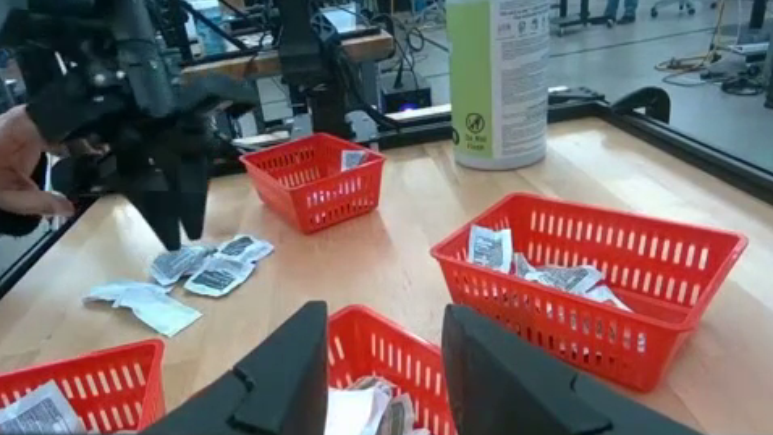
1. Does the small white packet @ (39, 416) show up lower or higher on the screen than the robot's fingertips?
Lower
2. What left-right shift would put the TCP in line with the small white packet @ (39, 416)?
6.8 inches to the left
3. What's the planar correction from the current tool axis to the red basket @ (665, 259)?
8.1 inches to the right and 2.8 inches down
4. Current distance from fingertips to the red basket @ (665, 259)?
12.3 inches
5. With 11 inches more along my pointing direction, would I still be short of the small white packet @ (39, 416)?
No
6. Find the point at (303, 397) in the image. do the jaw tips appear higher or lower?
Higher
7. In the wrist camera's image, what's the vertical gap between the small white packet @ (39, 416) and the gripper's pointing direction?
5.1 inches down
